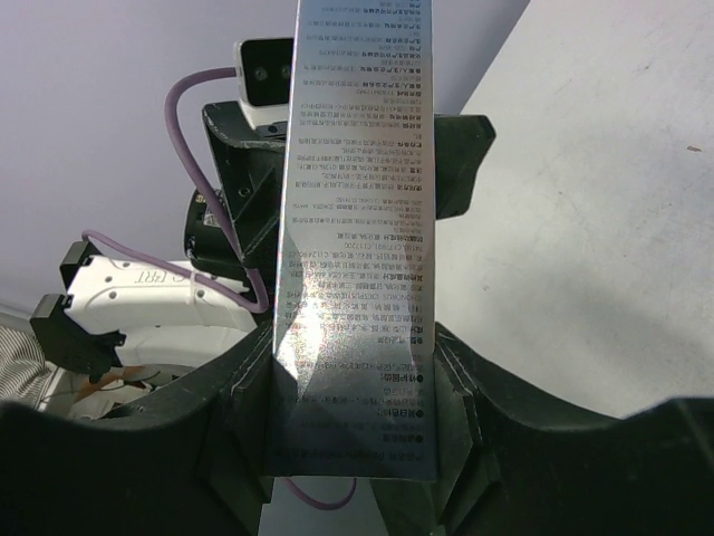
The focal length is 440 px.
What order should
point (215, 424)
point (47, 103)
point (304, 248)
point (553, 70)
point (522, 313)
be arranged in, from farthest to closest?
1. point (47, 103)
2. point (553, 70)
3. point (522, 313)
4. point (304, 248)
5. point (215, 424)

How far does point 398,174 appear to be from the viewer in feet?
0.412

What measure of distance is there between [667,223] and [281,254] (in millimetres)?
369

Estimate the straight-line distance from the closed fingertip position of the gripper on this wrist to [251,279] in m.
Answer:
0.222

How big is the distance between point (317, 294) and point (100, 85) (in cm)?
65.1

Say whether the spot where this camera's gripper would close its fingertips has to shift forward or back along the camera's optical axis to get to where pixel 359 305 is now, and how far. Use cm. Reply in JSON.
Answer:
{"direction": "back", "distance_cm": 3.4}

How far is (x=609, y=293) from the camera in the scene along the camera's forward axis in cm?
37.9

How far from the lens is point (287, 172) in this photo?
0.125 metres

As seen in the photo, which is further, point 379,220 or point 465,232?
point 465,232

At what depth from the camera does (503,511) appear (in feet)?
0.210

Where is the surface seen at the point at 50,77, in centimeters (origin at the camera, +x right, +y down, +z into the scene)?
(-41.1, -25.5, 58.7)

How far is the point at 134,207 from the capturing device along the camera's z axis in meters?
0.716

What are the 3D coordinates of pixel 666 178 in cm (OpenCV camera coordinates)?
(26.9, -7.6, 37.5)

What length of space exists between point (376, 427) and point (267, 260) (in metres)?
0.135

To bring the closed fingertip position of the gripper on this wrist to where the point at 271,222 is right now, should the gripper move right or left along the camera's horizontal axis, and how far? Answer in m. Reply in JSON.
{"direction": "left", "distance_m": 0.039}

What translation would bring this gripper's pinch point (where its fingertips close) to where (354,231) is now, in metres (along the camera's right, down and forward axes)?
(0.003, -0.028, -0.029)

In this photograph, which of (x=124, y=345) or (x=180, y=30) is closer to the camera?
(x=124, y=345)

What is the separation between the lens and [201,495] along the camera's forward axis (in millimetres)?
66

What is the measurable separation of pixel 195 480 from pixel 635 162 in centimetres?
46.5

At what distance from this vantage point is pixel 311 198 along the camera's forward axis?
0.123 meters

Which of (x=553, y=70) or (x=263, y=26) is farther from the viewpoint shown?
(x=263, y=26)

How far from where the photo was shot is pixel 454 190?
23.6 cm

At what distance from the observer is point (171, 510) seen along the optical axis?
60 millimetres

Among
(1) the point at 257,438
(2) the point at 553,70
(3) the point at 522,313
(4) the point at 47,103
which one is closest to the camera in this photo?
(1) the point at 257,438

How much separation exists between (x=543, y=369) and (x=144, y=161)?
627 mm

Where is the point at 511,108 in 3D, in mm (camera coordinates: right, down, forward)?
(217, -218, 603)

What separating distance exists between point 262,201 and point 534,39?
57.9 centimetres
